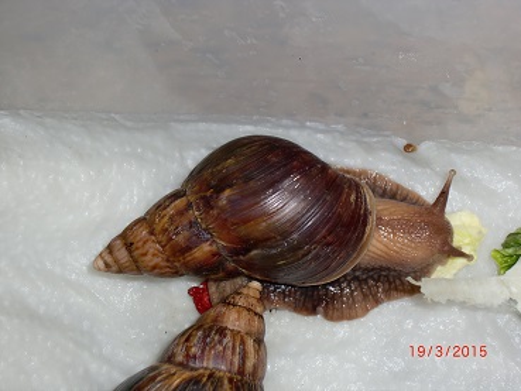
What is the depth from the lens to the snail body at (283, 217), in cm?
39.0
